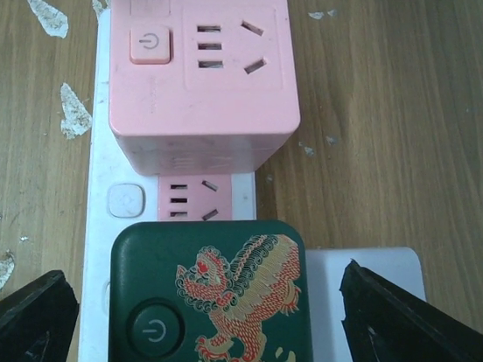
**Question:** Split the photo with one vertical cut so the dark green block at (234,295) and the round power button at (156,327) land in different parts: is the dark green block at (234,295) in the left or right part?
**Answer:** right

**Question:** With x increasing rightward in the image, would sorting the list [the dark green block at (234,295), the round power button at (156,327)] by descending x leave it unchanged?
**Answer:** yes

